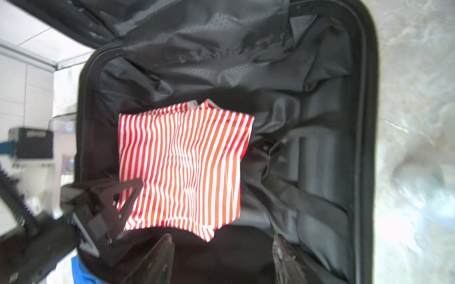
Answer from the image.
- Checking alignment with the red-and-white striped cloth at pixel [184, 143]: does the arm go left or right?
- left
